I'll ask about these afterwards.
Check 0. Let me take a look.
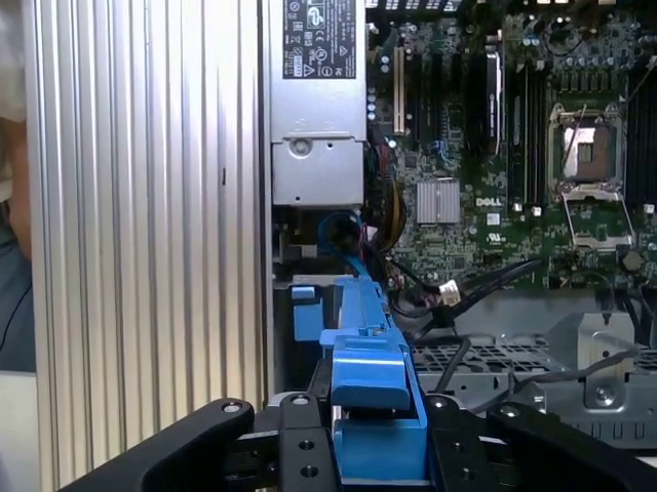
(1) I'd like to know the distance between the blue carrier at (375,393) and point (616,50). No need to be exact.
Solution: 48 cm
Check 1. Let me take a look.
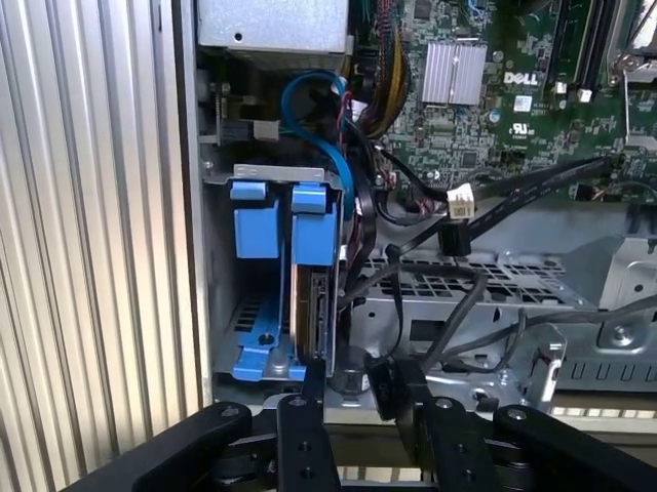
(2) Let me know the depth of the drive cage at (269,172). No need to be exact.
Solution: 20 cm
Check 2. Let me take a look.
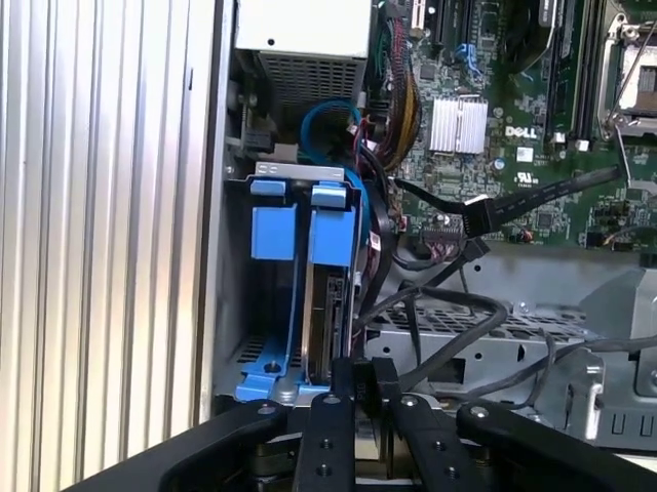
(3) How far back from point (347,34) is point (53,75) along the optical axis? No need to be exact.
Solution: 16 cm
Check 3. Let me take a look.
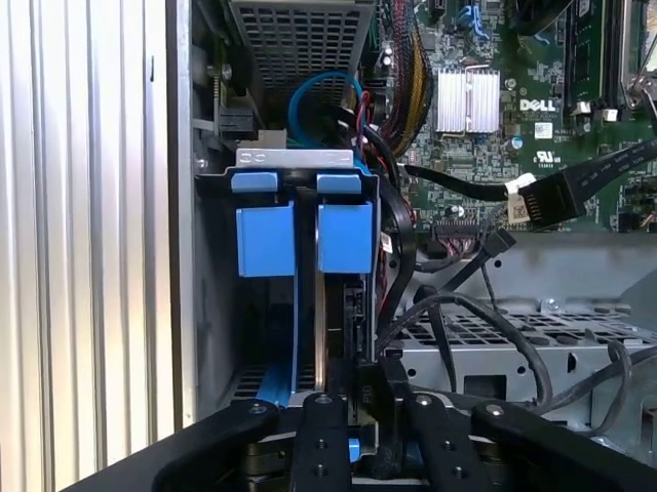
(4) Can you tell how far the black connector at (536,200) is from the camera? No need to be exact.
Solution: 12 cm
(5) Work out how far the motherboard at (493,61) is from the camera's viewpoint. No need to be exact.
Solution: 29 cm
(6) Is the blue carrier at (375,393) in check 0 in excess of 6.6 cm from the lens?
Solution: yes
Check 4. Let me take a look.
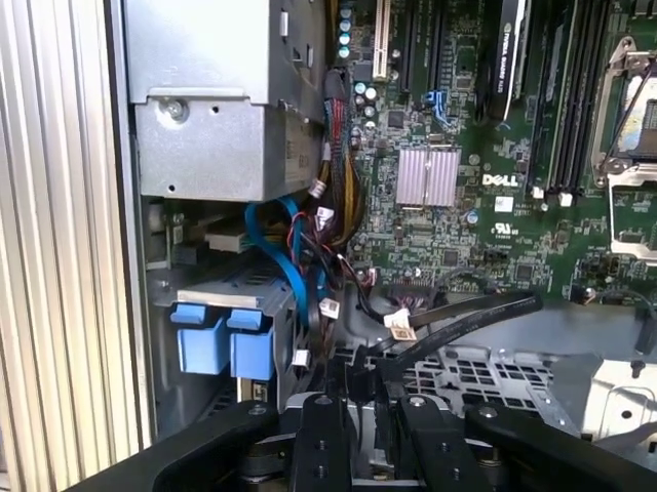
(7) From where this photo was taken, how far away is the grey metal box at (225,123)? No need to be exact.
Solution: 18 cm
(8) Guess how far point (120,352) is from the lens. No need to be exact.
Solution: 42 cm
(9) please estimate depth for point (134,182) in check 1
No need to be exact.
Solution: 35 cm
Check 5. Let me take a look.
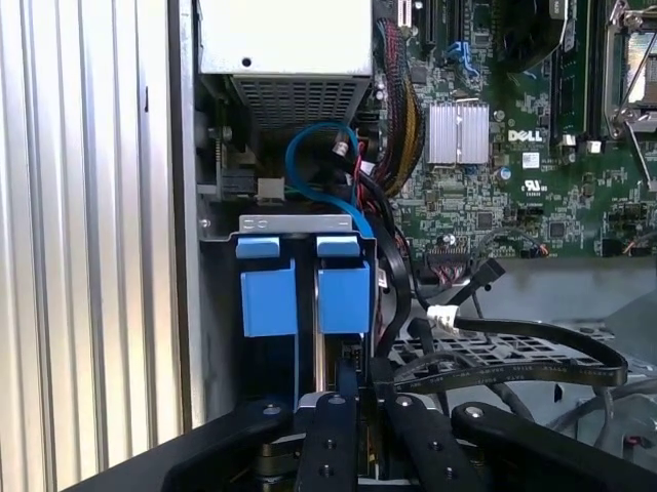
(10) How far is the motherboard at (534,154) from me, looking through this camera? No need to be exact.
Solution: 30 cm
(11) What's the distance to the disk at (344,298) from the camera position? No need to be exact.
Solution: 16 cm
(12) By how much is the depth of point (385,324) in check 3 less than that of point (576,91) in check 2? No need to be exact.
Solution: 9 cm
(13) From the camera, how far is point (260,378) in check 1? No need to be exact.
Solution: 23 cm
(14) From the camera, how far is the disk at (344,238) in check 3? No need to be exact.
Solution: 15 cm
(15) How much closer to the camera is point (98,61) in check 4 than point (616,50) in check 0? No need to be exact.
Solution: 6 cm
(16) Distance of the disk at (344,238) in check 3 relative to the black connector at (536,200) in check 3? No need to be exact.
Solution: 7 cm
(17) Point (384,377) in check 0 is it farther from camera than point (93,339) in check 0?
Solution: no
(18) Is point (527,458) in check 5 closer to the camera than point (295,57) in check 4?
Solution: yes
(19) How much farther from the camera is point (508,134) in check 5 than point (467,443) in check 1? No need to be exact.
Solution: 21 cm
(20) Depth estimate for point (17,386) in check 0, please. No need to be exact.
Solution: 57 cm
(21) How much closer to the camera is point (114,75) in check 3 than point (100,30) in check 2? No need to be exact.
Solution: 5 cm
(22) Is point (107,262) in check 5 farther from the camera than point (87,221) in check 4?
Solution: no
